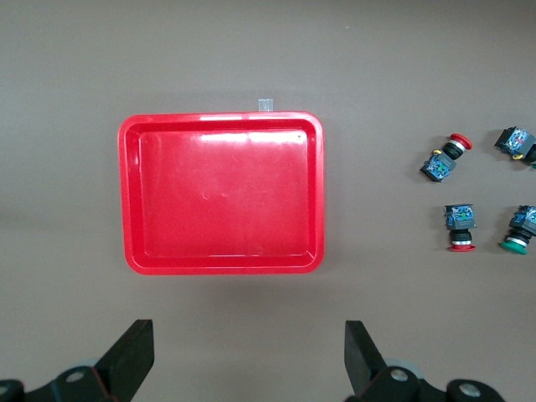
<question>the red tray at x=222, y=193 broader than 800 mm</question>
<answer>No.</answer>
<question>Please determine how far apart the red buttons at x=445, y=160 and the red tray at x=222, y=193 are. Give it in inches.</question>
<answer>14.6 in.</answer>
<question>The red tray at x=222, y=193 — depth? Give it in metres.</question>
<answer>0.554 m.</answer>
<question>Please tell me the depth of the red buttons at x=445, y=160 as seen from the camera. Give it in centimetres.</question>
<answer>52.0 cm.</answer>
